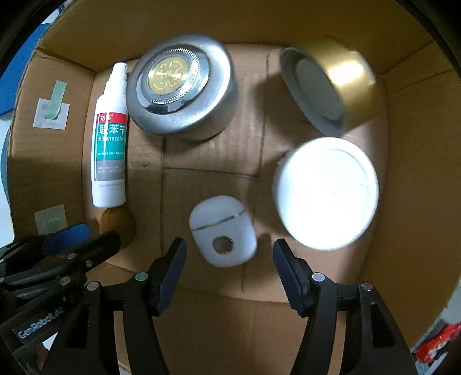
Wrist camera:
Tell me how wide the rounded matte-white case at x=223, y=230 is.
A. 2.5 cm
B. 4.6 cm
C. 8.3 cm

B

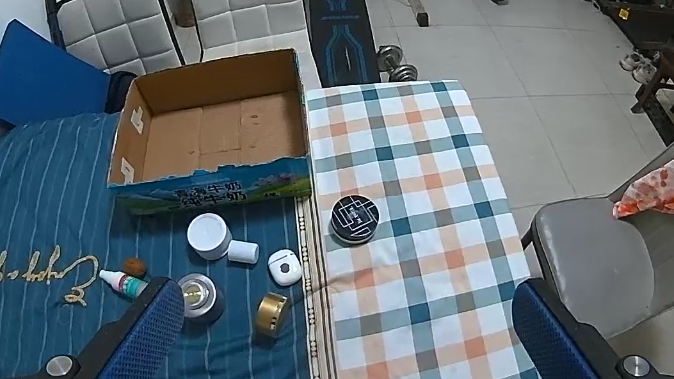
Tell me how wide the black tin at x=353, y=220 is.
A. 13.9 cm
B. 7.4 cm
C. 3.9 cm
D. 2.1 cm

B

